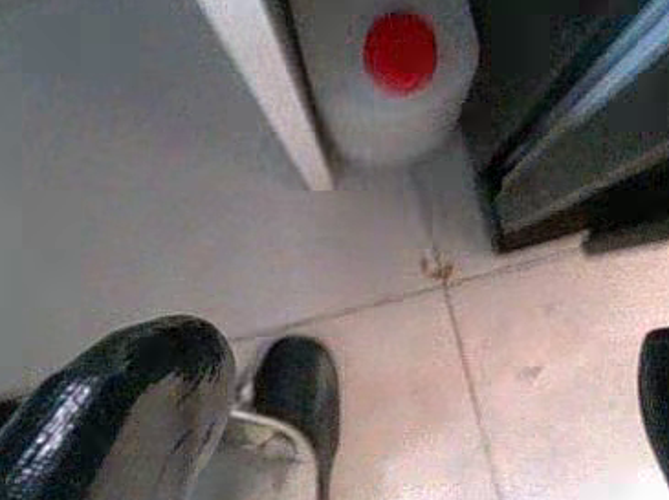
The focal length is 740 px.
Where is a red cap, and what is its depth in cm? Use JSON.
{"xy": [400, 50], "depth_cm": 43.8}
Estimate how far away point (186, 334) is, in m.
0.09
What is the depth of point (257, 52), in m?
0.28
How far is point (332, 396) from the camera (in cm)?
60.4
